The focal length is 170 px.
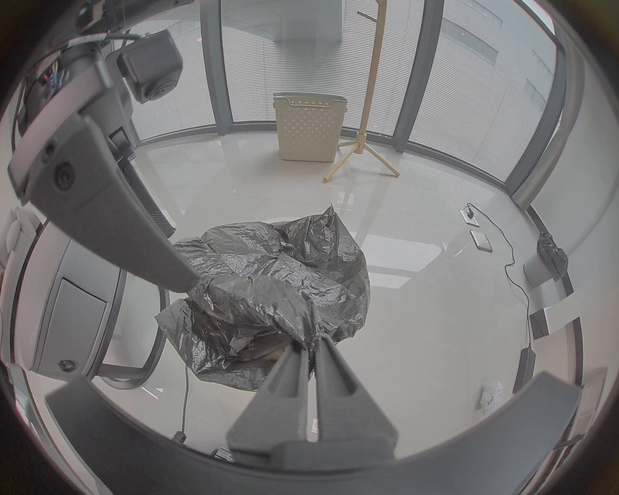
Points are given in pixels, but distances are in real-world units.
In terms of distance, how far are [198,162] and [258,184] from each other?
1.907 feet

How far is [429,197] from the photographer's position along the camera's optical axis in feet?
2.580

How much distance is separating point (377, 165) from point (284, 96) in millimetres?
681

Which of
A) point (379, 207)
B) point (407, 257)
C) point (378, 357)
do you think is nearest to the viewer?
point (378, 357)

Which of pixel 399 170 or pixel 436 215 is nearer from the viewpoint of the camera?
pixel 436 215

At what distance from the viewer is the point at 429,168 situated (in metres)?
1.005

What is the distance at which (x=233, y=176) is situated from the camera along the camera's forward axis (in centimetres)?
80.2

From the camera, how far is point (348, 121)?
1.120m

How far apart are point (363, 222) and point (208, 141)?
140.4 cm

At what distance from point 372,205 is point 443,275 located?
16.06 inches

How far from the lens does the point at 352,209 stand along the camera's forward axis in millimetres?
678

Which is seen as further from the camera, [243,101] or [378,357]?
[243,101]

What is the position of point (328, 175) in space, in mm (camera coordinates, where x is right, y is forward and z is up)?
(89, 776, 348)

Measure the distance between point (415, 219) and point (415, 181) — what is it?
36.6 centimetres

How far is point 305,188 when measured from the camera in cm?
74.8

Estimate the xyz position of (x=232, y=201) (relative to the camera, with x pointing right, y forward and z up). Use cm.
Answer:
(-34.0, 68.2, 19.9)

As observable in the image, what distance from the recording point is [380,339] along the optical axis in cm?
39.6

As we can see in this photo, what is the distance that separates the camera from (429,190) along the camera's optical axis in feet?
2.702

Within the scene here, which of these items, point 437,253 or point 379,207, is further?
point 379,207

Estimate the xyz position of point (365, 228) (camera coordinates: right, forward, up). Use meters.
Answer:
(0.213, 0.623, 0.073)

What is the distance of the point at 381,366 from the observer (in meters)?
0.354

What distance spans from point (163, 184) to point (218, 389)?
1106mm

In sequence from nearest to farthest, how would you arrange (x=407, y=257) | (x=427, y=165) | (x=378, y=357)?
(x=378, y=357) → (x=407, y=257) → (x=427, y=165)
